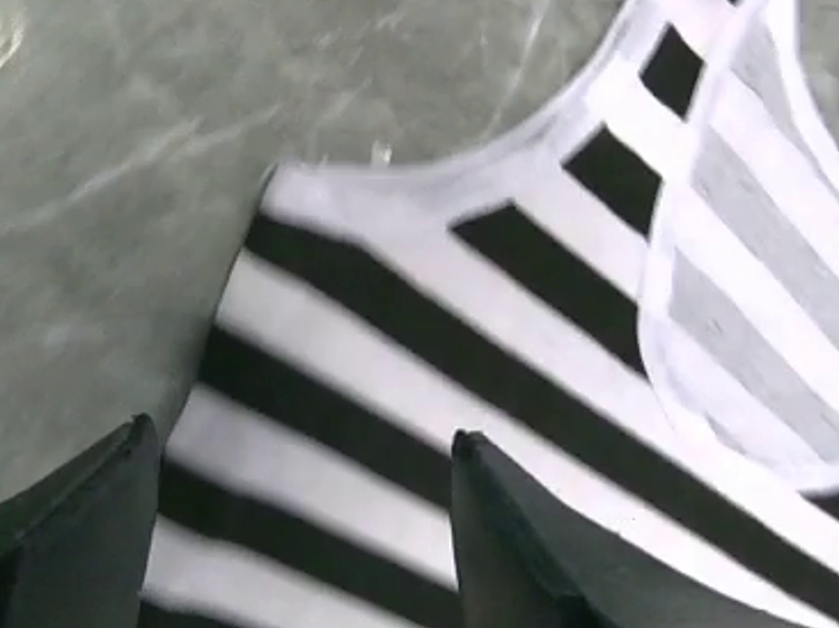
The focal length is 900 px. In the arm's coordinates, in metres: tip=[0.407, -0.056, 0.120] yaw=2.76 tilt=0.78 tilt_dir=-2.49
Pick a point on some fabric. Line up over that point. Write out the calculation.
Fabric: at (654, 289)
Spot straight below the gripper: (141, 324)
Error right in the picture ≈ 0.178 m
Error up in the picture ≈ -0.002 m
Picture right, in the arm's axes = (cos(yaw), sin(yaw)) = (cos(2.76), sin(2.76)) = (-0.928, 0.372)
Picture up, in the arm's axes = (-sin(yaw), cos(yaw)) = (-0.372, -0.928)
Move = error right * picture right + error up * picture up = 0.178 * (-0.928, 0.372) + (-0.002) * (-0.372, -0.928) = (-0.164, 0.068) m
New position = tip + move = (0.407, -0.056) + (-0.164, 0.068) = (0.243, 0.012) m
Length of the move = sqrt((-0.164)^2 + 0.068^2) = 0.178 m
Lined up before moving (within 0.02 m)? 0.178 >= 0.02, so no
